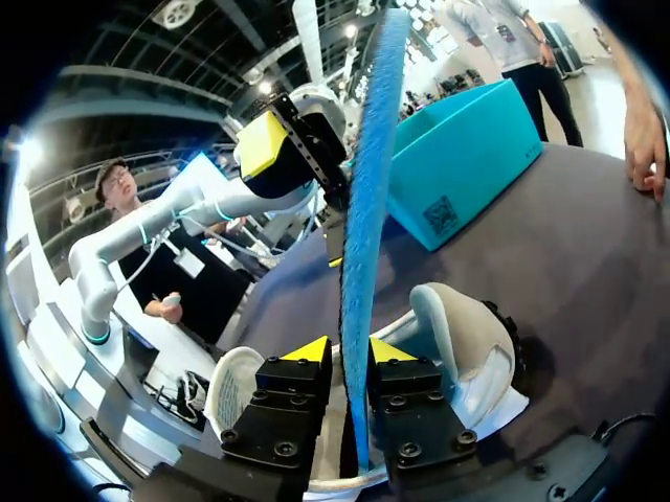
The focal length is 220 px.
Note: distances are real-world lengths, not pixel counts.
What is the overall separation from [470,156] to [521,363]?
0.252 meters

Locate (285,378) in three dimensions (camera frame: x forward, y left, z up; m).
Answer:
(0.073, 0.025, -0.046)

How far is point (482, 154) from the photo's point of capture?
24.0 centimetres

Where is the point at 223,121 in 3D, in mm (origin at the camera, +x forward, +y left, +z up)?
(4928, 3819, 4099)

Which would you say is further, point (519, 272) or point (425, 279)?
point (425, 279)

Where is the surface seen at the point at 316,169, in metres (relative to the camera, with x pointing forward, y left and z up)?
(0.198, 0.032, 0.084)

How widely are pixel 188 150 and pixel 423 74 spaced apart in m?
7.550

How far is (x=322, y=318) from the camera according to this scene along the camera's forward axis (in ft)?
1.226

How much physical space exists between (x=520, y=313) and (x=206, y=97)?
23.578 ft

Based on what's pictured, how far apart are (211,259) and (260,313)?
0.405 meters

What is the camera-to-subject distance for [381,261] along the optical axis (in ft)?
1.233

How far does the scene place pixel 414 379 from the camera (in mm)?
71

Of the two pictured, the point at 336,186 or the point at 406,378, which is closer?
the point at 406,378

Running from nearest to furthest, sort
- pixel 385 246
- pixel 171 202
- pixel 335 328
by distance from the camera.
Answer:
pixel 335 328, pixel 385 246, pixel 171 202

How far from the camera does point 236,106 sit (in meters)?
4.834

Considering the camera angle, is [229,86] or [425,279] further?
[229,86]

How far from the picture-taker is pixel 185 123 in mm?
3732

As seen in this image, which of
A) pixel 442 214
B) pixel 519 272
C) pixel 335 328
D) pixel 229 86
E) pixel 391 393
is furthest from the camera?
pixel 229 86

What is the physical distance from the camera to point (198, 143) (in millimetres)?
4839

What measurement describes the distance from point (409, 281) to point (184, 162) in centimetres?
742.6

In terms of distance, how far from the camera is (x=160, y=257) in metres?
0.624

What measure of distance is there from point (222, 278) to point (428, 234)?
87.1cm

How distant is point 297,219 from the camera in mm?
3038
